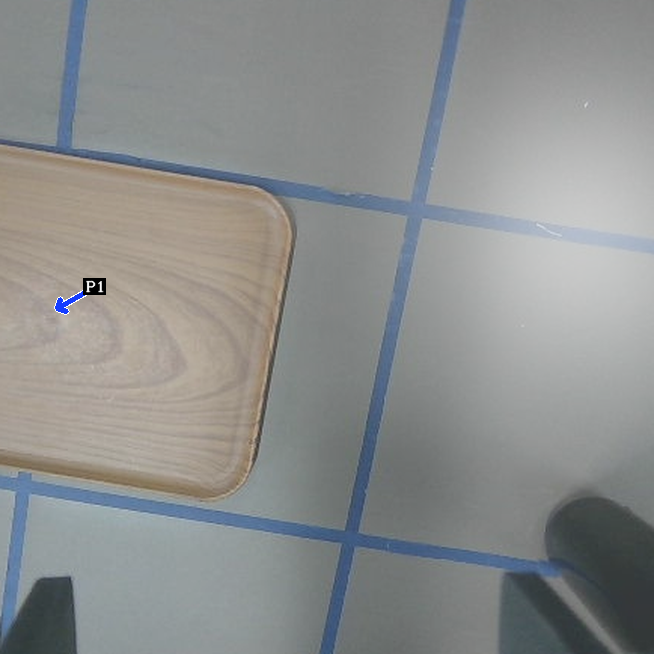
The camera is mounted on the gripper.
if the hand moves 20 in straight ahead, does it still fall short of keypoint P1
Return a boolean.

False

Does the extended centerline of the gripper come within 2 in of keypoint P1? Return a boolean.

False

